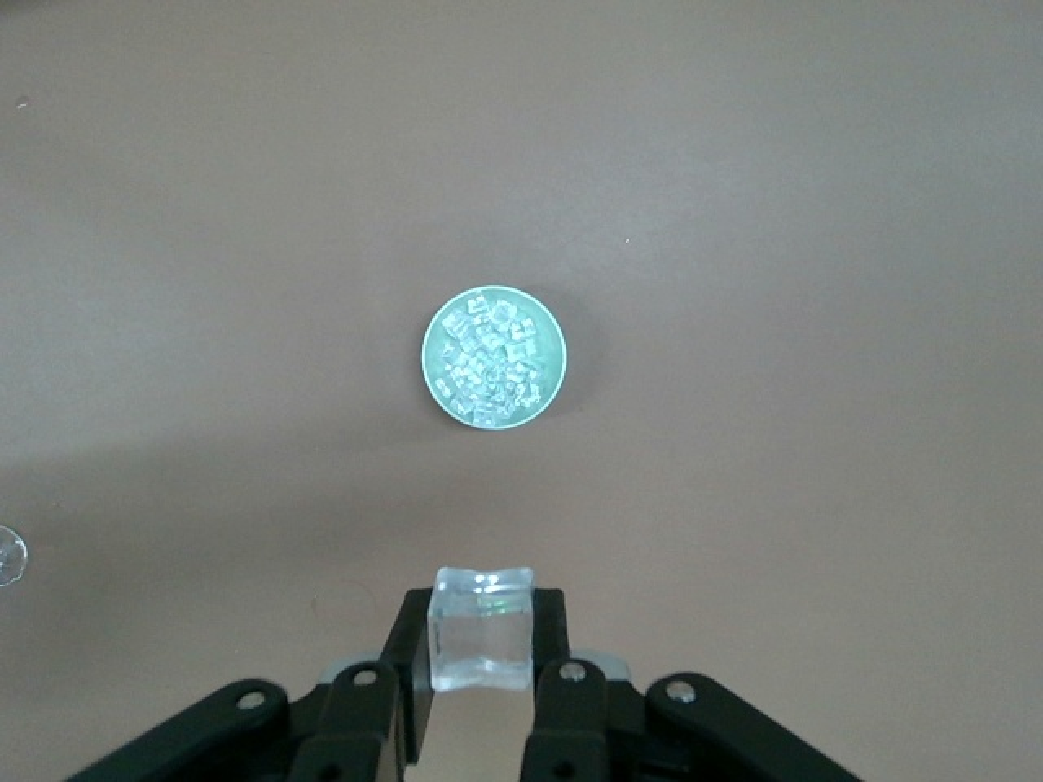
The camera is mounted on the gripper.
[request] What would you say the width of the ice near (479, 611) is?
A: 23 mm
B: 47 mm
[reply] A: 23 mm
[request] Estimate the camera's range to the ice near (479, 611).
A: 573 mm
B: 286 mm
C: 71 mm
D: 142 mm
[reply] D: 142 mm
